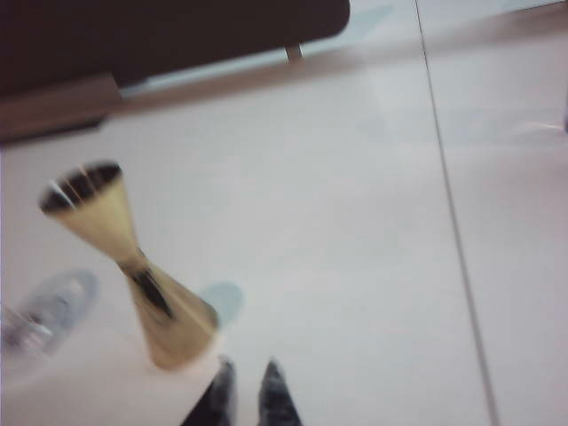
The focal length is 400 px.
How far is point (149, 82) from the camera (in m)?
0.788
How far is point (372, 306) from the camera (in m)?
0.258
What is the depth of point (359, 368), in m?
0.228
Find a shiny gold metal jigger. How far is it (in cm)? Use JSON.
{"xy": [186, 312], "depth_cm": 26.2}
